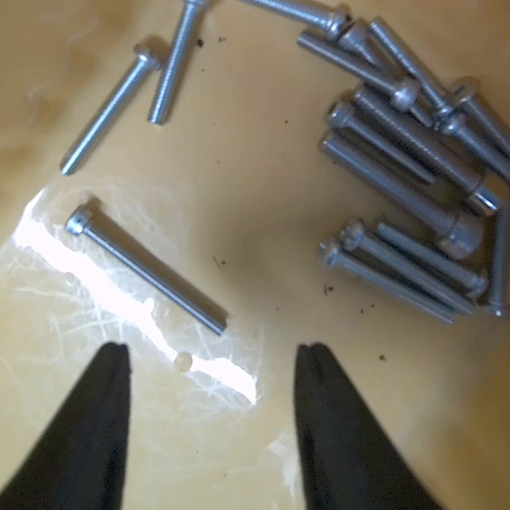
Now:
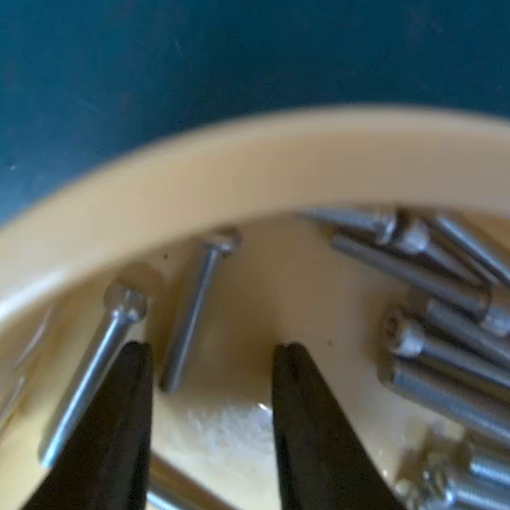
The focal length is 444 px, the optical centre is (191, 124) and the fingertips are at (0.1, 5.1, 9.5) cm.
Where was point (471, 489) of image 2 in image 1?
[374, 242]
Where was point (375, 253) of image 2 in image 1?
[324, 46]
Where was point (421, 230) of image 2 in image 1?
[360, 32]
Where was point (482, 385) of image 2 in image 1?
[392, 165]
